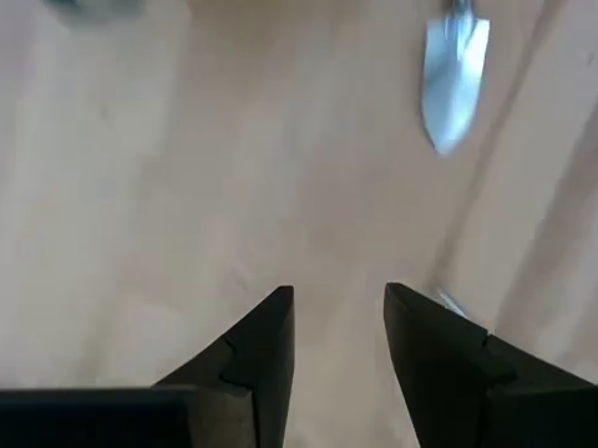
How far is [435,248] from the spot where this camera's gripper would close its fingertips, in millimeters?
145

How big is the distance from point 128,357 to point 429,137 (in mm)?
234

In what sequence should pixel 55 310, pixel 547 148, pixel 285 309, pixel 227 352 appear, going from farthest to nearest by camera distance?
1. pixel 55 310
2. pixel 547 148
3. pixel 285 309
4. pixel 227 352

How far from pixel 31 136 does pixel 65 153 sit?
2.4 cm

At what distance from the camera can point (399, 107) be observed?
22.8 centimetres

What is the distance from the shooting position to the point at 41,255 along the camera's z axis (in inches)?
10.33

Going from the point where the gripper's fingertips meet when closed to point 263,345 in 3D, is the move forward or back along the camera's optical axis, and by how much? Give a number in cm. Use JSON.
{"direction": "back", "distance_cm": 3.9}

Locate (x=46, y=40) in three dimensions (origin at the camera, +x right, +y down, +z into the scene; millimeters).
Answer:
(-152, -111, 242)

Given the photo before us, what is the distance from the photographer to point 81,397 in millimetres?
35

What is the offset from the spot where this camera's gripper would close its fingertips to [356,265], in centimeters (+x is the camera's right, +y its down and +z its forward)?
(2.5, 0.5, 13.3)

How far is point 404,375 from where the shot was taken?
0.297 ft

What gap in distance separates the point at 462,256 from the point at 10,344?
30.3 cm

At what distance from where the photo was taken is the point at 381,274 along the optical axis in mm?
242

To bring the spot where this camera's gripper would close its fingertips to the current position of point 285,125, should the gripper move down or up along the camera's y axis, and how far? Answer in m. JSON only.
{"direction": "up", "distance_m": 0.078}

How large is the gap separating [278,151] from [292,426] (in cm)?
17.6

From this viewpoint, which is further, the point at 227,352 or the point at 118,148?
the point at 118,148

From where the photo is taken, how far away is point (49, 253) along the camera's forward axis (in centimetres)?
26.2

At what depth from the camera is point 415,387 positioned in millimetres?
86

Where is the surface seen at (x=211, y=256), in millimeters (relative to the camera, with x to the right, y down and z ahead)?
(-54, 21, 250)

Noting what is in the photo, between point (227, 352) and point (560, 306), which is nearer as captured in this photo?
point (227, 352)

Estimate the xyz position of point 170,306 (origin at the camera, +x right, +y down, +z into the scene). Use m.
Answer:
(-0.082, 0.053, 0.257)

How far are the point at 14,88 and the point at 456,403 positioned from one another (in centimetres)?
29.5

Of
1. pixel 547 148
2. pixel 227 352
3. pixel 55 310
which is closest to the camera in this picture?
pixel 227 352

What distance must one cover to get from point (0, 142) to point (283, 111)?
182mm

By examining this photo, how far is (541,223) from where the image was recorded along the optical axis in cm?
22.9

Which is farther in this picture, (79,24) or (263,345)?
(79,24)

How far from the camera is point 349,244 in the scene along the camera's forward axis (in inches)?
9.49
